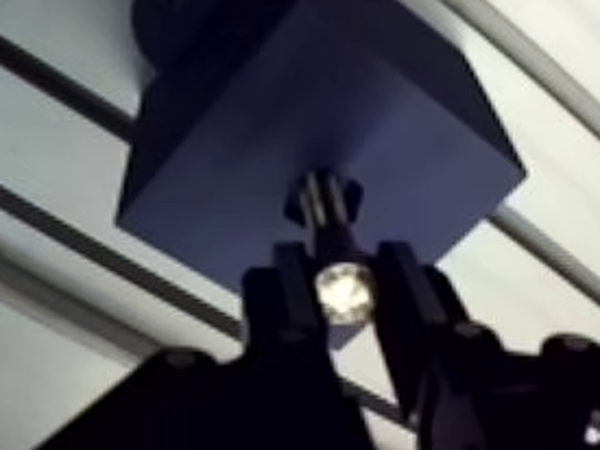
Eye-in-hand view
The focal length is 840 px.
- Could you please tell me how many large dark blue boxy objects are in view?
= Just one
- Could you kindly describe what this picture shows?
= Dark gripper fingers are positioned around a small, shiny, round-ended item in front of a dark blue boxy object, with a pale surface crossed by dark grooves behind it.
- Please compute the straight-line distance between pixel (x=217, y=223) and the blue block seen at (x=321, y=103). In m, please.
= 0.041
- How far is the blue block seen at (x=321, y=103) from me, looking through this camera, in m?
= 0.190
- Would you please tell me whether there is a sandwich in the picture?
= No, there is no sandwich in view.
